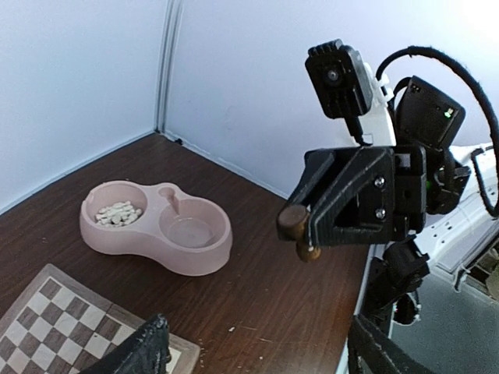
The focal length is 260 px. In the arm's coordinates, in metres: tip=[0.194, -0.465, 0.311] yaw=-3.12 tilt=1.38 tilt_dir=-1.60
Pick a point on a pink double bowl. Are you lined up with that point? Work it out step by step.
Pink double bowl: pixel (182, 231)
Where the gripper would land if it went straight down: below the picture
Error right in the picture: about -0.081 m
Error up in the picture: about 0.307 m
Picture right, in the arm's axes = (cos(yaw), sin(yaw)) = (cos(-3.12), sin(-3.12)) = (-1.000, -0.022)
Picture up, in the arm's axes = (-sin(yaw), cos(yaw)) = (0.022, -1.000)
Move = error right * picture right + error up * picture up = -0.081 * (-1.000, -0.022) + 0.307 * (0.022, -1.000) = (0.088, -0.305) m
Goal = tip + move = (0.194, -0.465) + (0.088, -0.305) = (0.282, -0.770) m
Length of the move = sqrt(0.088^2 + (-0.305)^2) = 0.317 m
Lined up (within 0.02 m)? 0.317 >= 0.02, so no
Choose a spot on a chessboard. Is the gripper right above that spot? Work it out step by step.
Chessboard: pixel (59, 327)
Where the gripper would land if it went straight down: below the picture
Error right in the picture: about -0.218 m
Error up in the picture: about 0.058 m
Picture right, in the arm's axes = (cos(yaw), sin(yaw)) = (cos(-3.12), sin(-3.12)) = (-1.000, -0.022)
Picture up, in the arm's axes = (-sin(yaw), cos(yaw)) = (0.022, -1.000)
Move = error right * picture right + error up * picture up = -0.218 * (-1.000, -0.022) + 0.058 * (0.022, -1.000) = (0.219, -0.053) m
Goal = tip + move = (0.194, -0.465) + (0.219, -0.053) = (0.413, -0.518) m
Length of the move = sqrt(0.219^2 + (-0.053)^2) = 0.225 m
Lined up (within 0.02 m)? 0.225 >= 0.02, so no
